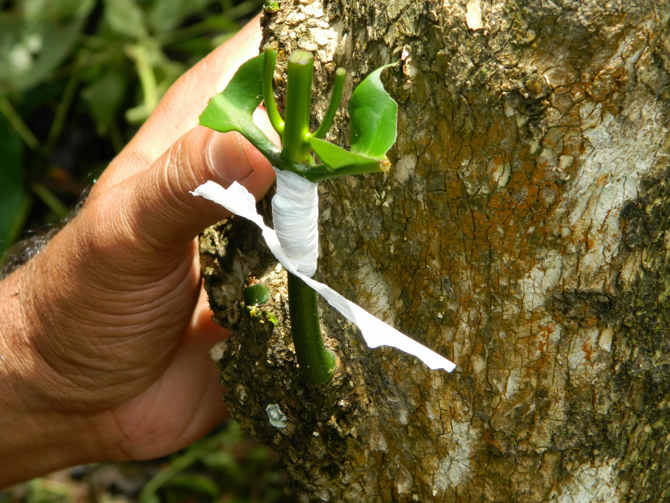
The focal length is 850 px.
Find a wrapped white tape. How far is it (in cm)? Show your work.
Pixel: (334, 298)
Edges: (208, 182), (451, 371)
Apparent span = √((451 − 208)² + (371 − 182)²) = 308 px
Actual span ≈ 10.3 cm
Distance = focal length × actual span / apparent span = 850 × 10.3 / 308 = 28.4 cm
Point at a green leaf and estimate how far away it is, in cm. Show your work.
Pixel: (240, 107)
Edges: (238, 68), (271, 161)
Apparent span = √((271 − 238)² + (161 − 68)²) = 99 px
Actual span ≈ 3.1 cm
Distance = focal length × actual span / apparent span = 850 × 3.1 / 99 = 26.6 cm
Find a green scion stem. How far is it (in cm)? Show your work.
Pixel: (297, 289)
Edges: (295, 53), (311, 383)
Apparent span = √((311 − 295)² + (383 − 53)²) = 330 px
Actual span ≈ 11.6 cm
Distance = focal length × actual span / apparent span = 850 × 11.6 / 330 = 29.9 cm
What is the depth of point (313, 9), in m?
0.336
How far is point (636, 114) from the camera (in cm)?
27.9
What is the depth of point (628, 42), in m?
0.268
